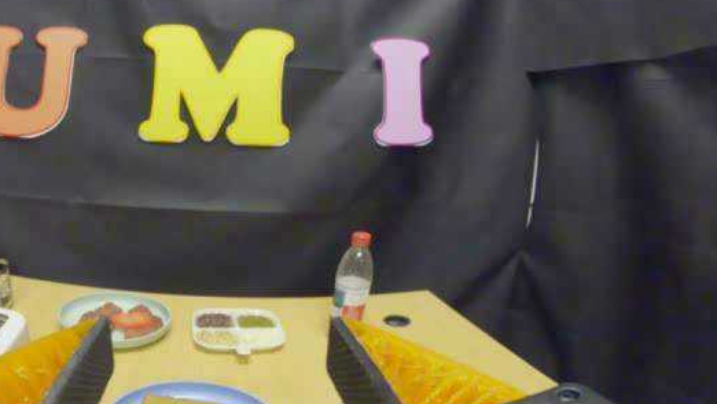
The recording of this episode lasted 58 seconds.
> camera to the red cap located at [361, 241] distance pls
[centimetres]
74.3cm
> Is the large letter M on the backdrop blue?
No, it is yellow.
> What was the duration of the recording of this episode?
58 seconds
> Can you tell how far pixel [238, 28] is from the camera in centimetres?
93.1cm
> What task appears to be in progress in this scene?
The gripper appears to be carrying out a food preparation task at a table.
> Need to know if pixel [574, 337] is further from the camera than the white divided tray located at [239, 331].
yes
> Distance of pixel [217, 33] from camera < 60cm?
no
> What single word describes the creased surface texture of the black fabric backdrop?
Wrinkled
